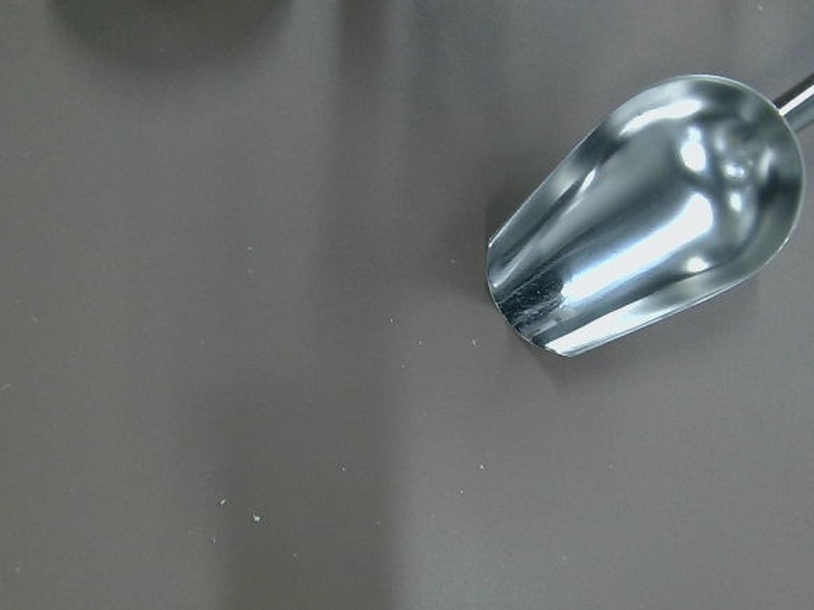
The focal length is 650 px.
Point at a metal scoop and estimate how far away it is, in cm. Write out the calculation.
Location: (675, 200)
Opposite edges: (645, 90), (740, 280)
Apparent span = √((740 − 645)² + (280 − 90)²) = 212 px
True span ≈ 9.7 cm
Depth = focal length × true span / apparent span = 650 × 9.7 / 212 = 29.7 cm
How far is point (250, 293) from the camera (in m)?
0.34
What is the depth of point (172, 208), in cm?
33.9
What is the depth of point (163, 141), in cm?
34.0
